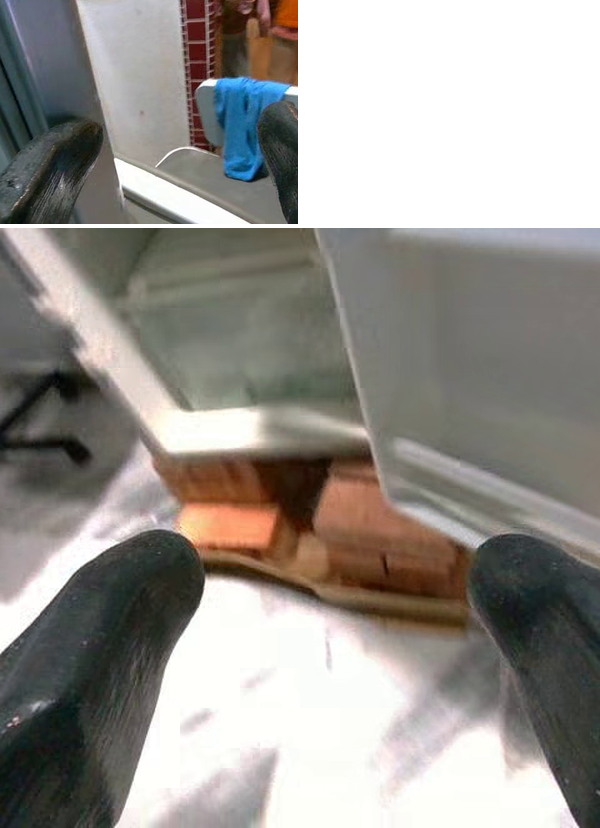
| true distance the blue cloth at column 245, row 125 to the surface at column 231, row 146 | 5.8 cm |
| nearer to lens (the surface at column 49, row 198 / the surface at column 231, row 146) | The surface at column 49, row 198 |
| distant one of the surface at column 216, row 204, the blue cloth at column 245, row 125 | The blue cloth at column 245, row 125 |
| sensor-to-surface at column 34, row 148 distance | 7.2 cm |
